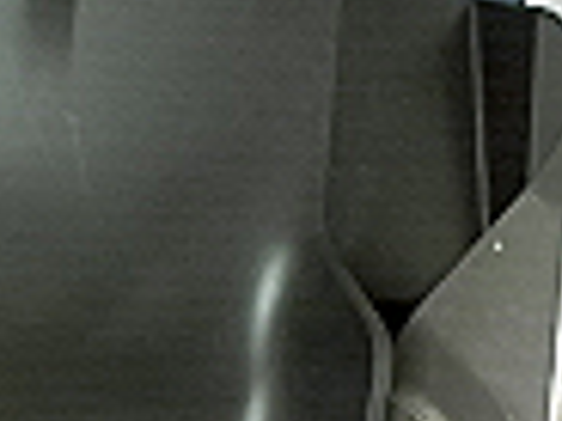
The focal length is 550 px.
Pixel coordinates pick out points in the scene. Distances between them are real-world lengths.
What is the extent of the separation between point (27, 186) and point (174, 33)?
0.272ft

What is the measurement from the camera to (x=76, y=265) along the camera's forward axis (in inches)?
7.50

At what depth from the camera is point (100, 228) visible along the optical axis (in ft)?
0.65

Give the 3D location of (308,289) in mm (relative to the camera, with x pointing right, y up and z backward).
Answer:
(12, -35, -236)

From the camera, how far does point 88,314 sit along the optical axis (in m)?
0.19

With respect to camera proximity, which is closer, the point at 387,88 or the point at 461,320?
the point at 461,320

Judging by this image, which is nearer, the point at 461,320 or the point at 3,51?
the point at 3,51

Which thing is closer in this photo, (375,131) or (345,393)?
(345,393)

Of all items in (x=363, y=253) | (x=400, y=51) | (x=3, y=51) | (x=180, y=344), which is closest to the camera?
(x=3, y=51)

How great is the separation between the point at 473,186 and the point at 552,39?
0.421 ft

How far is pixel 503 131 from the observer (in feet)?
1.32

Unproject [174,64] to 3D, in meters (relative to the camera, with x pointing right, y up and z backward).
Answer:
(-0.041, 0.057, -0.219)

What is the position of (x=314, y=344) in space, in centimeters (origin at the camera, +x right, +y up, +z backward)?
(1.4, -5.7, -22.7)

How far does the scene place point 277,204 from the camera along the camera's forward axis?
0.807 ft

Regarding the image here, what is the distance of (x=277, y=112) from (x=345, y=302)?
3.53 inches

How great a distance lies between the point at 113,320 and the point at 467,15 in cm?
36.7

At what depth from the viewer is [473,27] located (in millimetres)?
432

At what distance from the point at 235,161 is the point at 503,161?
247 mm

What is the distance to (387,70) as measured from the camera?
0.36m

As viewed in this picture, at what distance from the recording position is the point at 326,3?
10.69 inches

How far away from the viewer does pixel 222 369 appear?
22.1 centimetres

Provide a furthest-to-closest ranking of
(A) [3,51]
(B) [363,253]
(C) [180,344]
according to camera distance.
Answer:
(B) [363,253] > (C) [180,344] > (A) [3,51]
